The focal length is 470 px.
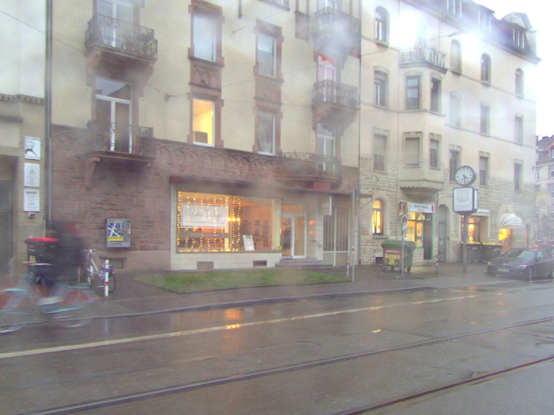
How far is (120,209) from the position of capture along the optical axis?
56.2 ft

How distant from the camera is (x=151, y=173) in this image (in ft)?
59.4

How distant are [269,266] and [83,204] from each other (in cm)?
752

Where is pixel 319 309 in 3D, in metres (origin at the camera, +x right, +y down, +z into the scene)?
(0.90, 2.13, 10.26)

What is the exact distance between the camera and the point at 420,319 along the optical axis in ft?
30.8

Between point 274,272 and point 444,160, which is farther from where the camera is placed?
point 444,160

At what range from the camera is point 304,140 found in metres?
23.9

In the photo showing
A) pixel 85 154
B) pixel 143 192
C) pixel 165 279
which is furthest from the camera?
pixel 143 192

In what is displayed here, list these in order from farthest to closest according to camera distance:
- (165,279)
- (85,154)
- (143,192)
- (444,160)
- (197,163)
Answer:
(444,160)
(197,163)
(143,192)
(85,154)
(165,279)

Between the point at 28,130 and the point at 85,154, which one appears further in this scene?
the point at 85,154

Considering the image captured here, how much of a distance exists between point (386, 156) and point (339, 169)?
4.18m

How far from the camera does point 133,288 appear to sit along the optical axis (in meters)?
11.9

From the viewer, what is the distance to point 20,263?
14.4 meters

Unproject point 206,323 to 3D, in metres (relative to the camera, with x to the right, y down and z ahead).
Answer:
(-2.94, 4.67, 19.28)

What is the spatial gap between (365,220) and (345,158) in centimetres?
356

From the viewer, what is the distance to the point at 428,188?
1169 inches

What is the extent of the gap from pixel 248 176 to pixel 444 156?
637 inches

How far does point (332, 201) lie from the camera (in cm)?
2548

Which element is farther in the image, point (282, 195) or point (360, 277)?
point (282, 195)

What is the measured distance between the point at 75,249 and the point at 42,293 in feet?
2.91

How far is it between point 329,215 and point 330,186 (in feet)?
4.81

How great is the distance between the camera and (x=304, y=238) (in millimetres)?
24433

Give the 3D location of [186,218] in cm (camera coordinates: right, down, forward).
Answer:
(-373, 43, 1909)
